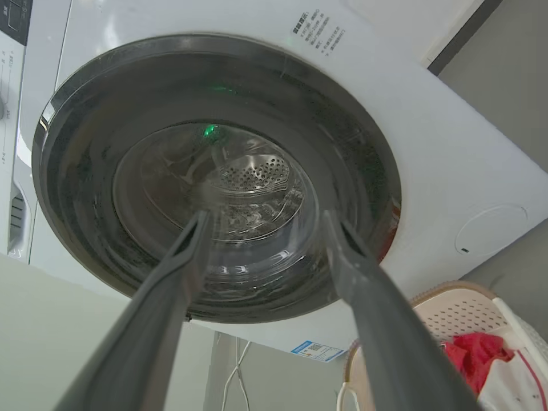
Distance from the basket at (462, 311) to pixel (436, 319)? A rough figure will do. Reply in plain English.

approx 4 cm

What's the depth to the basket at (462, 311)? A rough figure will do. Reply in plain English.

46 cm from the camera.

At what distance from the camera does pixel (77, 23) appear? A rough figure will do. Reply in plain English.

29 cm, roughly.

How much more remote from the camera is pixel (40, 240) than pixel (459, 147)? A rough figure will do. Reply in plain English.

10 cm.

